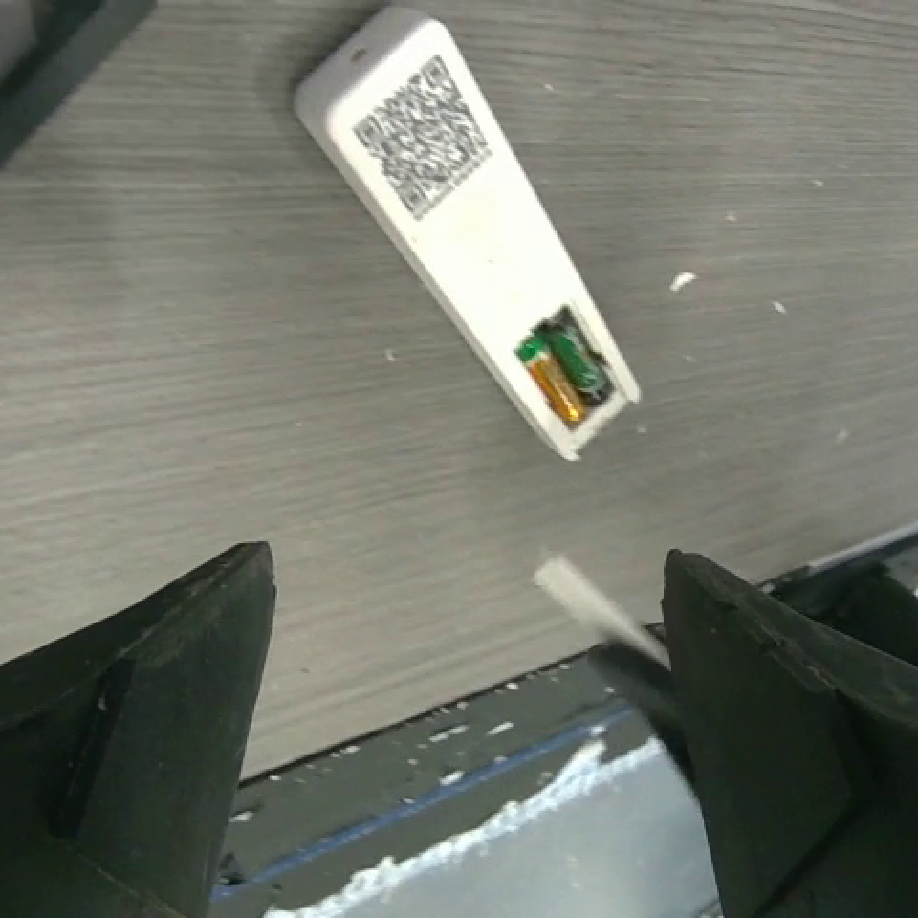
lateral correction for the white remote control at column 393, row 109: left
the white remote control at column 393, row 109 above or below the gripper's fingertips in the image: above
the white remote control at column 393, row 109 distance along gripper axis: 9 cm
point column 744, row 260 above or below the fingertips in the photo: above
